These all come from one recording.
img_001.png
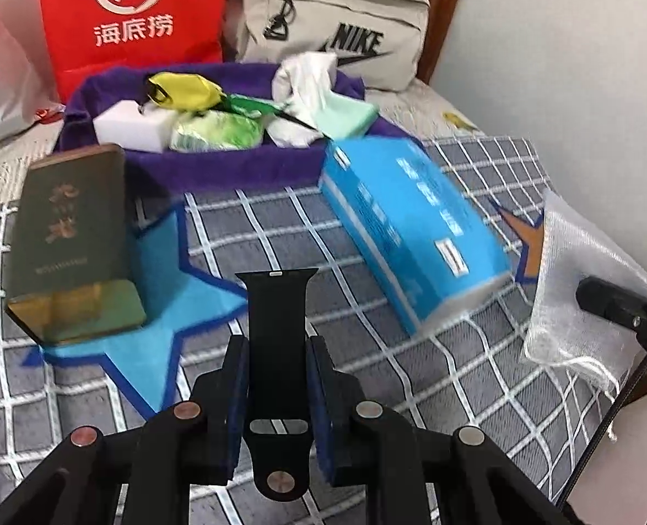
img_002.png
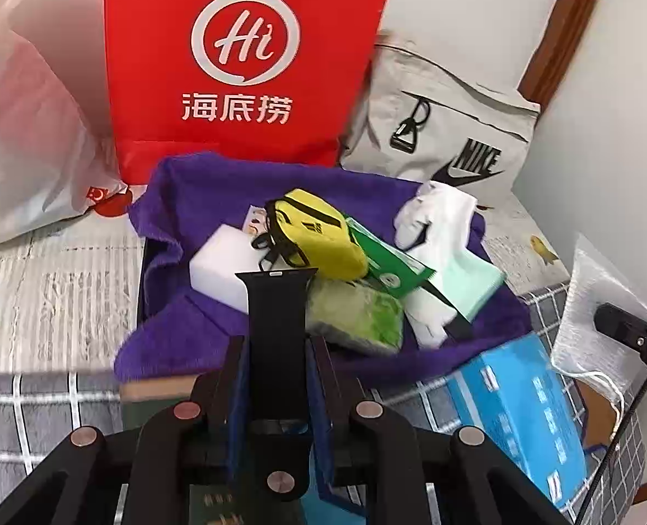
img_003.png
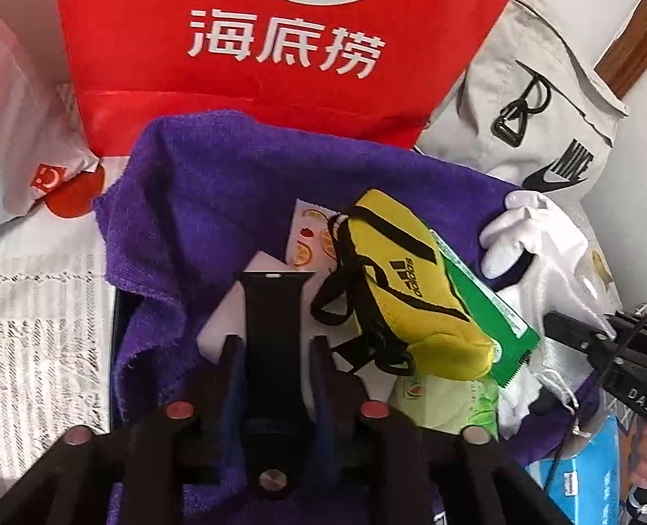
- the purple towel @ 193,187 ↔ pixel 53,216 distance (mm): 87
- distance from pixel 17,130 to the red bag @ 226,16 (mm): 124
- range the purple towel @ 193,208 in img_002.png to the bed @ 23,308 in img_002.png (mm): 178
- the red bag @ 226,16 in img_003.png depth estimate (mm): 118
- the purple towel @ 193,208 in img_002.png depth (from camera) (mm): 290
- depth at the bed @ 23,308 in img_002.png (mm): 184
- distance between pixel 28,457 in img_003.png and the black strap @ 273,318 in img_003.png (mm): 140
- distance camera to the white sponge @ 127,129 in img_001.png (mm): 251
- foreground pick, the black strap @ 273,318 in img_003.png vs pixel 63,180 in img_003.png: black strap @ 273,318 in img_003.png
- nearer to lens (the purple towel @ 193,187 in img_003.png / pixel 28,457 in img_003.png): pixel 28,457 in img_003.png
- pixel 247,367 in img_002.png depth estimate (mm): 112
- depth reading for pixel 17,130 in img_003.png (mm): 112
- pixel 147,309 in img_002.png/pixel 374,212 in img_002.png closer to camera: pixel 147,309 in img_002.png
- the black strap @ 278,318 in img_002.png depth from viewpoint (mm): 128
